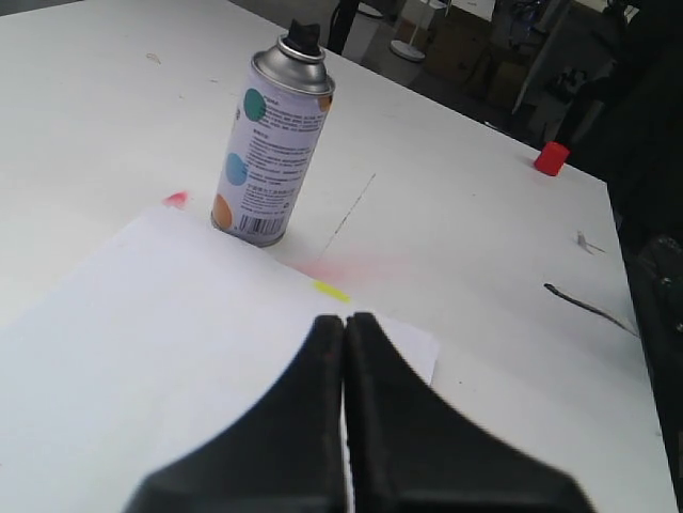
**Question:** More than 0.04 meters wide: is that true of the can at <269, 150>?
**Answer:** Yes

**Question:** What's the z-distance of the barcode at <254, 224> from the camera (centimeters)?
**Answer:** 38.9 centimeters

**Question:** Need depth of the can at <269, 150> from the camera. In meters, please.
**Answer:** 0.353 meters

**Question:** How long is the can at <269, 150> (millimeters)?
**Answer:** 159 millimeters

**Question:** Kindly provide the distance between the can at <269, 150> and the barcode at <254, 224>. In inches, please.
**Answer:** 2.5 inches

